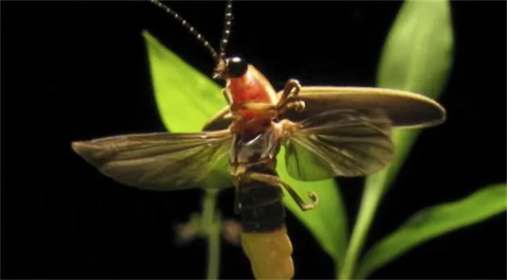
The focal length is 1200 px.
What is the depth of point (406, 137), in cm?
7.8
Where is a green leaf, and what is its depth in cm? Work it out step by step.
Location: (202, 103)
Edges: (143, 34), (345, 238)
Span in pixels = sqrt((345 - 143)^2 + (238 - 34)^2) = 287 px
Actual span ≈ 1.8 cm
Depth = focal length * actual span / span in pixels = 1200 * 1.8 / 287 = 7.5 cm
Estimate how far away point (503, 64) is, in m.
0.081
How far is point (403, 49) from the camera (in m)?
0.076
